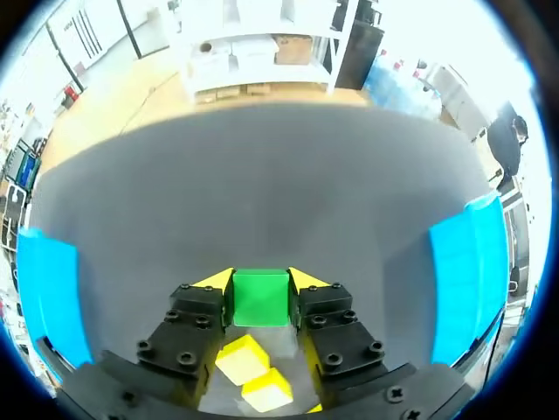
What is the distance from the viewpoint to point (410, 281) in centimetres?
13.8

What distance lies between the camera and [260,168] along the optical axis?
0.178 meters

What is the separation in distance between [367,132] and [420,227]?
0.437 ft

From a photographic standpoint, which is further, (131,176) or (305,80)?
(305,80)

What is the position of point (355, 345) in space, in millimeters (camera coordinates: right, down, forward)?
(33, 54, 50)

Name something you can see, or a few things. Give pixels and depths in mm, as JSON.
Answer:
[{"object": "green cube", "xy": [259, 300], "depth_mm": 102}]

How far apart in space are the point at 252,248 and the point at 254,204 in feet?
0.130

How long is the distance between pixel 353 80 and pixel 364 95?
18.6 cm

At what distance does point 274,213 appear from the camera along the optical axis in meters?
0.163

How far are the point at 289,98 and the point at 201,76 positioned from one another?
65.6 cm

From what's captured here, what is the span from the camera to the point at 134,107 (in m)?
1.216

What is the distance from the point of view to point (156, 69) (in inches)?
56.26

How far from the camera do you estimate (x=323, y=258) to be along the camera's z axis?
0.150m

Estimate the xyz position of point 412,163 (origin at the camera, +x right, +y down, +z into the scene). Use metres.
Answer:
(0.190, -0.055, 0.186)

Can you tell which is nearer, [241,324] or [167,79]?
[241,324]

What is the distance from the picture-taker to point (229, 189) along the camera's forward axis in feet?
0.558

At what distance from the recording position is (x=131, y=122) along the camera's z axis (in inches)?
45.22

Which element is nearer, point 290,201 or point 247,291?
point 247,291
